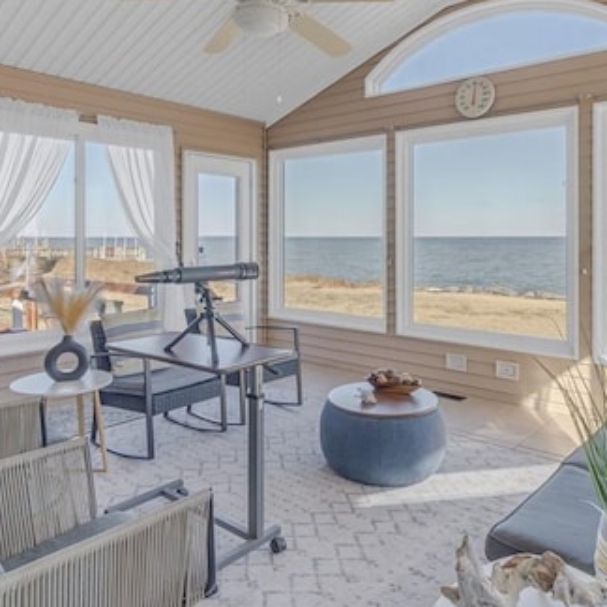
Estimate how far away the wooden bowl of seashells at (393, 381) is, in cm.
338.3
